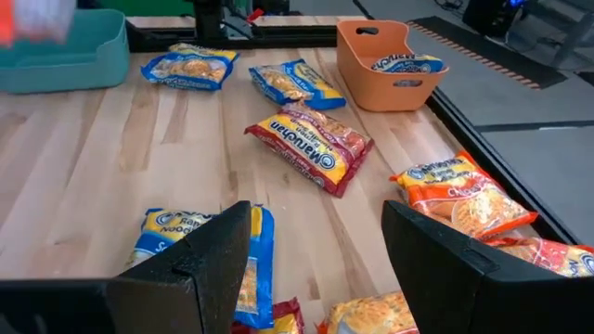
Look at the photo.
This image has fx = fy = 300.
How far up or down in the gripper frame must the TCP shift to be aligned with the blue packet seen at [290, 83]?
1.1 cm up
Is the orange packet seen at [452, 191] or the orange bin seen at [386, 92] nearer my end effector?
[a] the orange packet
[b] the orange bin
[a]
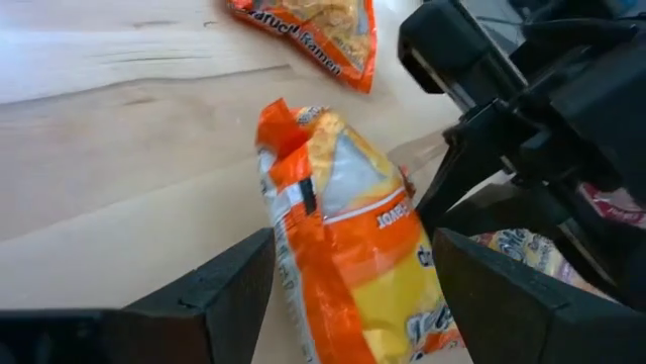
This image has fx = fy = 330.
How far up or down in the gripper frame must the TCP shift to be aligned with the orange Maruchan packet seen at [328, 25]?
[a] 8.2 cm up
[b] 8.2 cm down
[a]
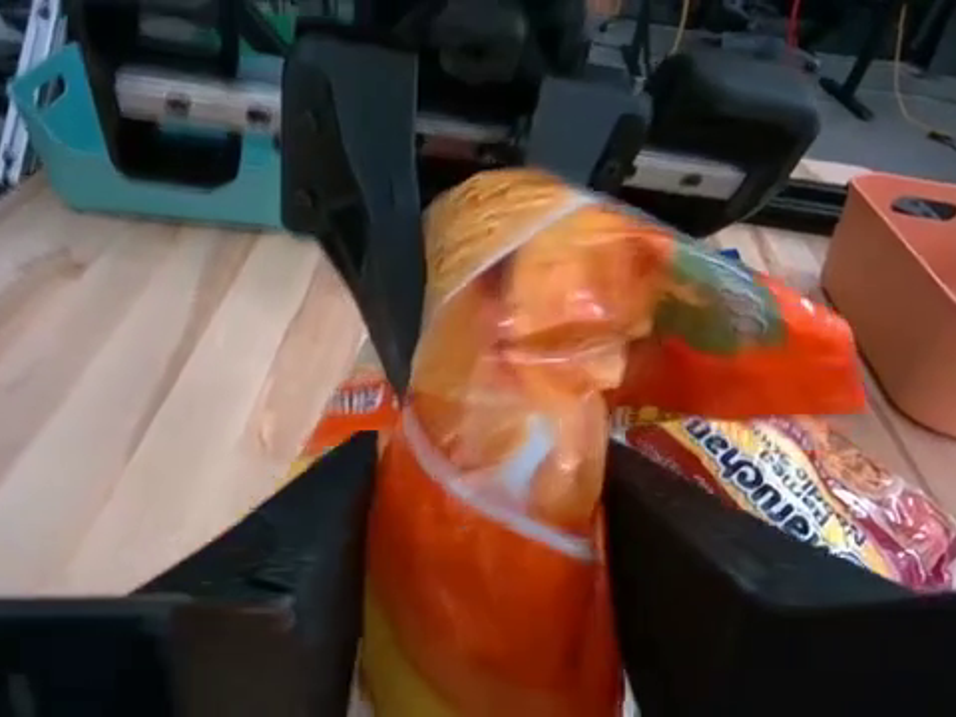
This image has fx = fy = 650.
How far up or down in the gripper frame must the TCP shift to be aligned with the teal bin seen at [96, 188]?
1.0 cm up
